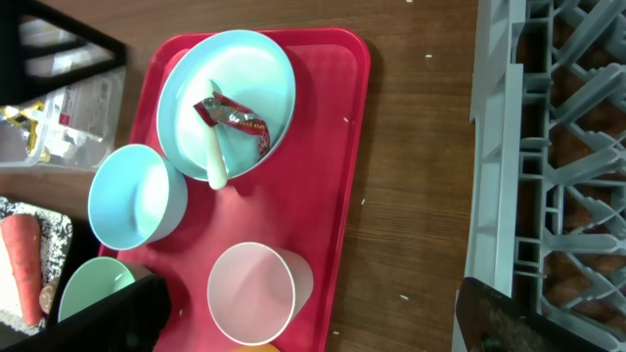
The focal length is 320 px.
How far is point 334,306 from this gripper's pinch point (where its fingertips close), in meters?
0.231

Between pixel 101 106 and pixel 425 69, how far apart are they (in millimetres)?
402

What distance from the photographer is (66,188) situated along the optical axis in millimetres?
454

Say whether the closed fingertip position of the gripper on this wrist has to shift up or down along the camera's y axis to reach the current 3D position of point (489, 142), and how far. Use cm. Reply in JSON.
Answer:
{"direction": "up", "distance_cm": 5.9}

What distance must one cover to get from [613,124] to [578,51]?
67 millimetres

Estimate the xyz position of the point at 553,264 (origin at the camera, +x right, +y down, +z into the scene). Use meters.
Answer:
(0.196, 0.072, 0.253)

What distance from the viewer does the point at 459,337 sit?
24.7 centimetres

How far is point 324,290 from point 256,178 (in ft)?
0.458

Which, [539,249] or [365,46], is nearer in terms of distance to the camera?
[539,249]

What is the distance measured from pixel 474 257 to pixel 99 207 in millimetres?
396

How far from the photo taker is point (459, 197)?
0.947 ft

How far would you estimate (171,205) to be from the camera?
34.2 centimetres

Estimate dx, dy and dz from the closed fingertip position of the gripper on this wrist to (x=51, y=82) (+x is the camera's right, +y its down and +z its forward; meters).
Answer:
(-0.159, -0.092, 0.099)

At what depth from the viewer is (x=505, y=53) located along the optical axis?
0.682 ft

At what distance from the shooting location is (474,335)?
3.33 inches

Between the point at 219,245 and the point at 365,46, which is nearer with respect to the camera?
the point at 365,46

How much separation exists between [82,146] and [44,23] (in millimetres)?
246

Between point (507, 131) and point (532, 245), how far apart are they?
11.7 centimetres

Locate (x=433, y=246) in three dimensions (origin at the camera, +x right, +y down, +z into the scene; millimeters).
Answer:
(112, 65, 287)

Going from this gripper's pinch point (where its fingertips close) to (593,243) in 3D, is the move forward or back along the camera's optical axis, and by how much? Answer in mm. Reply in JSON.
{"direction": "forward", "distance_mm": 100}

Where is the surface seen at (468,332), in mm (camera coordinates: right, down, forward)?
(44, 44, 88)

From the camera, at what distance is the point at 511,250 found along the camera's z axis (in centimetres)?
18.1

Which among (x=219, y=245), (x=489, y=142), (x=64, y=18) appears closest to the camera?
(x=64, y=18)

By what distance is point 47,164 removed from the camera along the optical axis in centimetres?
35.8

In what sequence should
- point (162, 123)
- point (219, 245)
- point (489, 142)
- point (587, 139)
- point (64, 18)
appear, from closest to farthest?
point (64, 18)
point (489, 142)
point (587, 139)
point (219, 245)
point (162, 123)

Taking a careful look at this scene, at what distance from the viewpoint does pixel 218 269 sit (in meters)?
0.263

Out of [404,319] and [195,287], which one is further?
[195,287]
